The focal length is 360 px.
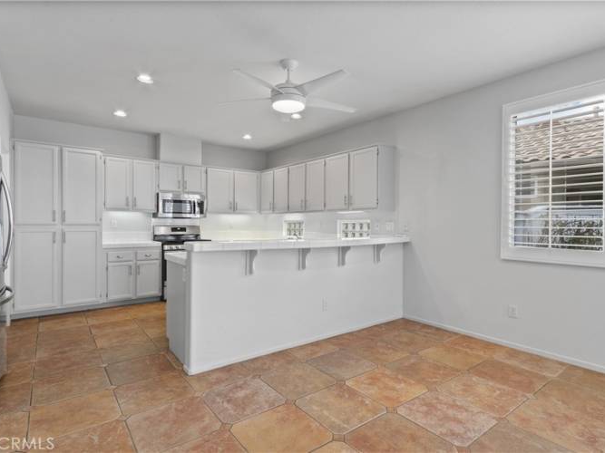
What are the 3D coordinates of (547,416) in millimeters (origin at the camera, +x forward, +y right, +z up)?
(2333, 1614, -1252)

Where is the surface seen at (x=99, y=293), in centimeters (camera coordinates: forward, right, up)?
(514, -292, -96)

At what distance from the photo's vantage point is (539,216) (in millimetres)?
3400

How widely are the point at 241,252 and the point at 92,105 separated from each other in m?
3.10

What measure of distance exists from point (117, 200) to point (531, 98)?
18.5 feet

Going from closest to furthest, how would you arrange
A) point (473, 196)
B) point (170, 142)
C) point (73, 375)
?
point (73, 375)
point (473, 196)
point (170, 142)

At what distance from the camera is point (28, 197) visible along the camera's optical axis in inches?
183

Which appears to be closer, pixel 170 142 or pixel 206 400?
pixel 206 400

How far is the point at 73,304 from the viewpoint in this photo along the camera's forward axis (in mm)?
4939

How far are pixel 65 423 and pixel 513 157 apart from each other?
4.31 metres

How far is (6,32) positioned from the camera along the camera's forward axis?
9.29ft

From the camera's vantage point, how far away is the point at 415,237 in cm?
453

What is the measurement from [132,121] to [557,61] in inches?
208

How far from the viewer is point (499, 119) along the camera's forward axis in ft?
12.1

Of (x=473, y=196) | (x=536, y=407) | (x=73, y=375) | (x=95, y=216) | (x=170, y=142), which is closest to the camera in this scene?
(x=536, y=407)

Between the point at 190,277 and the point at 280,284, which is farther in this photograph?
the point at 280,284

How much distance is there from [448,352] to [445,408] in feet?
3.65

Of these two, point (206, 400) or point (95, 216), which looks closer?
point (206, 400)

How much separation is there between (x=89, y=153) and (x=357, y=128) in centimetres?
391

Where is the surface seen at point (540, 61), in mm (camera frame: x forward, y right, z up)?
(3248, 2180, 1518)

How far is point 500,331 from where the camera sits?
370cm

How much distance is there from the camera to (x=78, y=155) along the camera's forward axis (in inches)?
197

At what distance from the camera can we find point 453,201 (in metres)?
4.11
